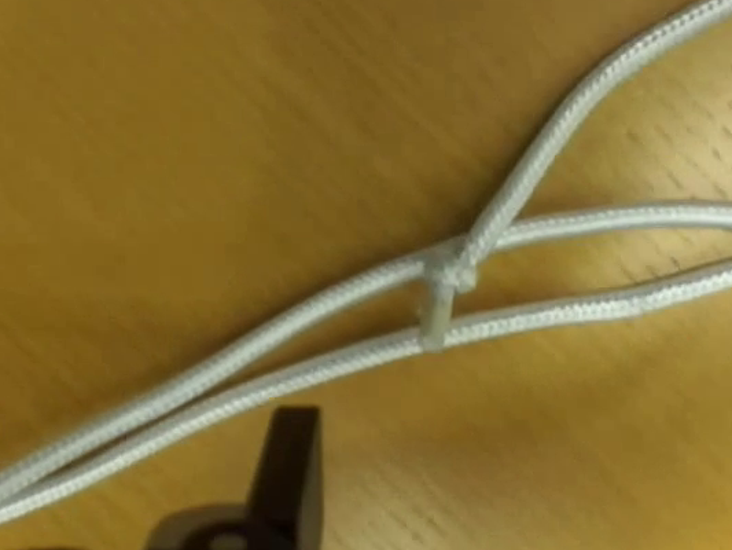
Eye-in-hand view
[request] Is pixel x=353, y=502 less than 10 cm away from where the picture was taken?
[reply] nope
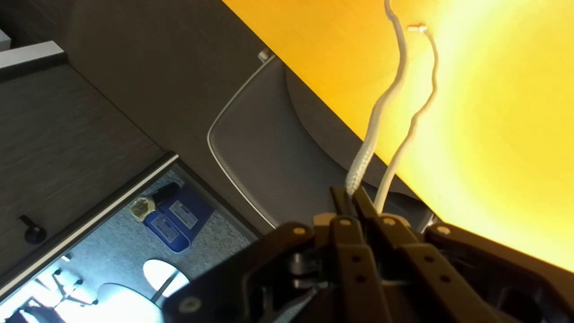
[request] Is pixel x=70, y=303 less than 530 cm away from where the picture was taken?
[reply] yep
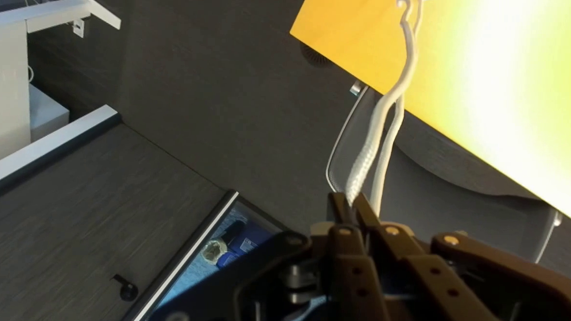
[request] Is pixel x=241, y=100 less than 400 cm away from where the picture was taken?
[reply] yep
